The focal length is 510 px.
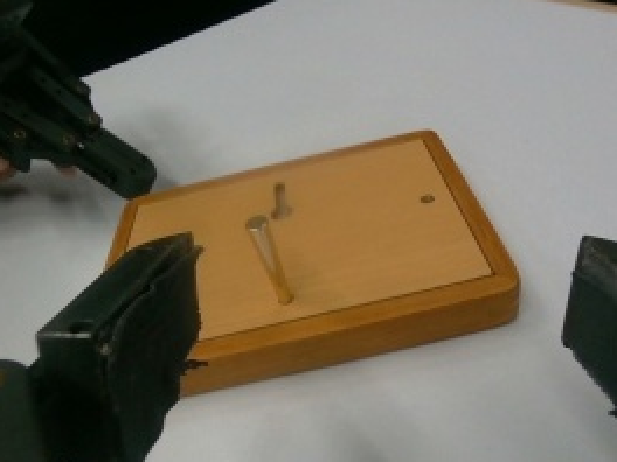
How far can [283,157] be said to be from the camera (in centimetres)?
32.2

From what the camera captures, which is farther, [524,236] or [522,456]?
[524,236]

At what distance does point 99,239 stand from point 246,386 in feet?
0.49

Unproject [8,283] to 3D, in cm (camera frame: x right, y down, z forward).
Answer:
(-16.4, 2.9, 28.3)

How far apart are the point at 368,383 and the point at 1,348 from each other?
177mm

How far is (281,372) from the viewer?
195mm

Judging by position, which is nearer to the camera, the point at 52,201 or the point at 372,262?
the point at 372,262

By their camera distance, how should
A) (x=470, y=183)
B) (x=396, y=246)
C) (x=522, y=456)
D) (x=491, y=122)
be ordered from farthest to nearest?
(x=491, y=122)
(x=470, y=183)
(x=396, y=246)
(x=522, y=456)

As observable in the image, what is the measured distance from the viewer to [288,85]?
1.324ft

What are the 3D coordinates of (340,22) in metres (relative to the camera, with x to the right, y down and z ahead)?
(0.031, -0.201, 0.492)

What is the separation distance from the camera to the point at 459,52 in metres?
0.39

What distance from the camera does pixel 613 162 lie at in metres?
0.25

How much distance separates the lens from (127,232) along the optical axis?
265 millimetres

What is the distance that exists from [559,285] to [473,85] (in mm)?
186

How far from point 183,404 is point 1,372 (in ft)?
0.47

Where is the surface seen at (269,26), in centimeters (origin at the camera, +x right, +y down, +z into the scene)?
(-3.9, -20.8, 52.3)

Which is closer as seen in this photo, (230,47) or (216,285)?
(216,285)

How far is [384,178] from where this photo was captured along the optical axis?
0.25 m

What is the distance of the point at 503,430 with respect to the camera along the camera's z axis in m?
0.16

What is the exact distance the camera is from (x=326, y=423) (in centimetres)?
17.8

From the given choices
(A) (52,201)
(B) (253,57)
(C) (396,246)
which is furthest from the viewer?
(B) (253,57)

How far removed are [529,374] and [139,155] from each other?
0.23m

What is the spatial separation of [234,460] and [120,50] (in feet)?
2.06
